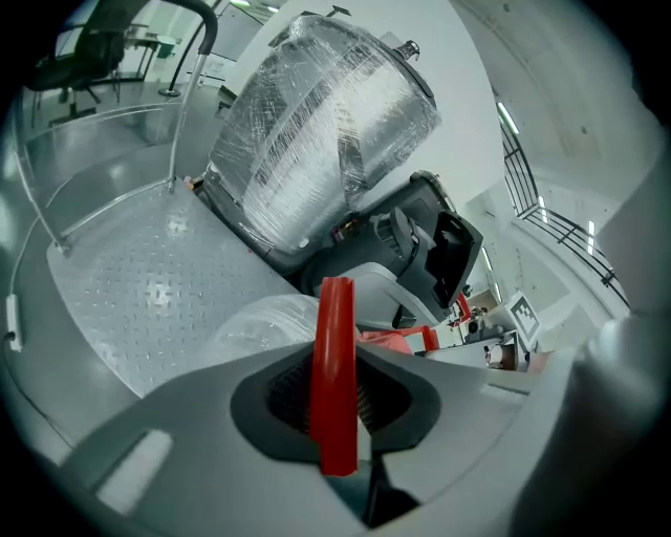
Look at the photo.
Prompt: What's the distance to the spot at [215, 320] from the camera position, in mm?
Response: ~415 mm

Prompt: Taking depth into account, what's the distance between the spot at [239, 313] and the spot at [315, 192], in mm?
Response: ~477 mm

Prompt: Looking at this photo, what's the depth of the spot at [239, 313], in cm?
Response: ~46.5 cm

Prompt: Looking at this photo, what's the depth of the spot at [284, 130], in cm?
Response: ~39.2 cm

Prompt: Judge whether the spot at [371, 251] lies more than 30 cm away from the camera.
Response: yes

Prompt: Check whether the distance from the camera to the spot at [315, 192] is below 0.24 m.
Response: no

